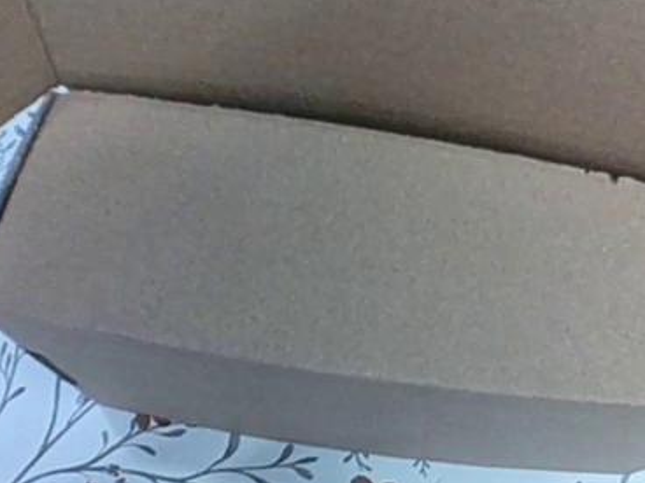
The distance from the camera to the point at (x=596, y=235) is 11.1 centimetres.
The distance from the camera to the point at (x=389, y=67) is 10.5 centimetres.
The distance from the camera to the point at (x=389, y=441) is 15.5 centimetres.
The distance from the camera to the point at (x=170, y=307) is 10.2 centimetres.
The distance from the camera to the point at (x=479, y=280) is 10.6 centimetres.
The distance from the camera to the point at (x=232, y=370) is 10.7 centimetres.
